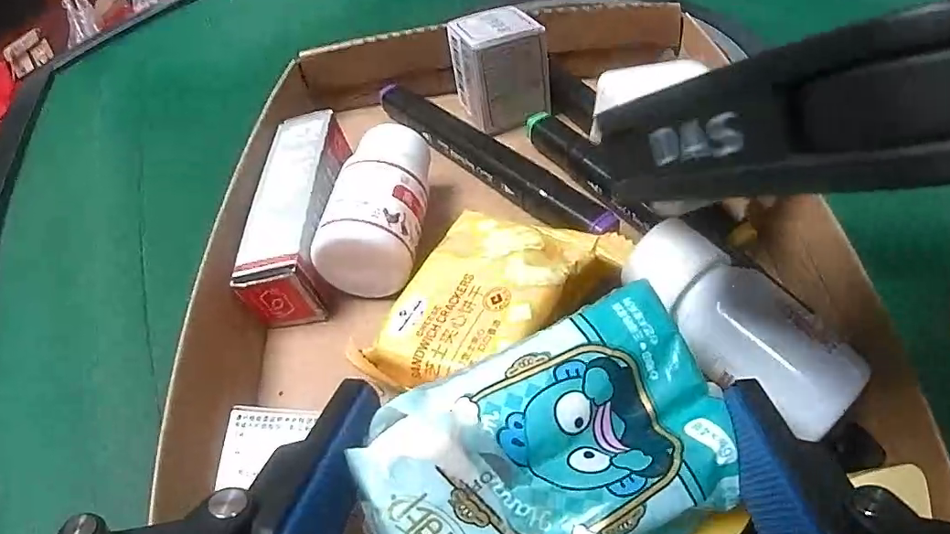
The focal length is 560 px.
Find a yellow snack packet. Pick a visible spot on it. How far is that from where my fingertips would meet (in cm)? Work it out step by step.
Where the fingertips would meet: pixel (549, 384), depth ≈ 13.1 cm
Yellow snack packet: pixel (494, 283), depth ≈ 16.3 cm
Forward = object depth - fingertip depth = 16.3 - 13.1 = 3.2 cm
Right of the fingertips ≈ -1.6 cm
Down from the fingertips ≈ -2.1 cm
Total distance = √(forward² + right² + down²) = √(3.2² + (-1.6)² + (-2.1)²) = 4.1 cm
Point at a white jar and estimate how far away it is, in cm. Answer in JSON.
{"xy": [367, 238], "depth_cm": 17.3}
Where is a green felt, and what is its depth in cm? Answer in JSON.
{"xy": [143, 126], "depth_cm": 28.4}
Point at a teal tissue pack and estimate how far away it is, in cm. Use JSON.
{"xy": [524, 485], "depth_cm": 9.6}
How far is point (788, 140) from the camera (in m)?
0.079
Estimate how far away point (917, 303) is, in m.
0.176
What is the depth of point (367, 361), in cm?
16.0
